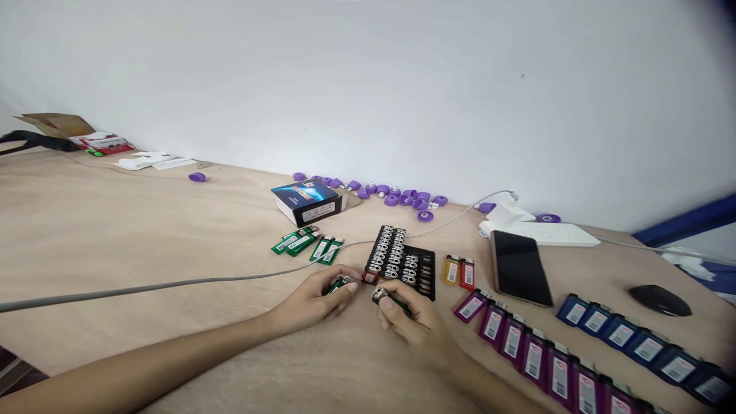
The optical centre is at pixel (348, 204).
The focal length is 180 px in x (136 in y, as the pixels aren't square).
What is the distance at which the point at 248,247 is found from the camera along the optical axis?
1.235 ft

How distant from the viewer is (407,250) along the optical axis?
1.198ft

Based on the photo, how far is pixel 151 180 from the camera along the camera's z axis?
58.2 cm

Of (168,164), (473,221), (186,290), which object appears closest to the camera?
(186,290)

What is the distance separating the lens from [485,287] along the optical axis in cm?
30.9

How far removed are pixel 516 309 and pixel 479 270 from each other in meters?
0.08

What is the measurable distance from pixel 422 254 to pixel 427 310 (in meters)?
0.16

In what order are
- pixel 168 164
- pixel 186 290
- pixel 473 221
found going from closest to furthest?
pixel 186 290
pixel 473 221
pixel 168 164

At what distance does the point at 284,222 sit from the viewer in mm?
438

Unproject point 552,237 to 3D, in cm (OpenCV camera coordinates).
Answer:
(45.8, 9.7, 39.9)

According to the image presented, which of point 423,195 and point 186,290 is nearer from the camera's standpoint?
point 186,290

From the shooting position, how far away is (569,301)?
0.983 feet

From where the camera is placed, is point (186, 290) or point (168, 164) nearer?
point (186, 290)

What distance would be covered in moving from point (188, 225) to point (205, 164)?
1.438 ft

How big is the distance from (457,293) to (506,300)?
2.89 inches

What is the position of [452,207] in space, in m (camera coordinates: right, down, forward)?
(0.310, 0.008, 0.530)

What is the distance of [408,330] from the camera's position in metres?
0.20

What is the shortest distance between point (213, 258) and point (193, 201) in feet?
0.89

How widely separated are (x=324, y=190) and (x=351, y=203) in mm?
109

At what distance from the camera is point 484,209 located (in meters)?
0.50

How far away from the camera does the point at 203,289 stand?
294 mm

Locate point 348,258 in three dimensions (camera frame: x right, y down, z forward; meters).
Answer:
(0.001, 0.140, 0.354)
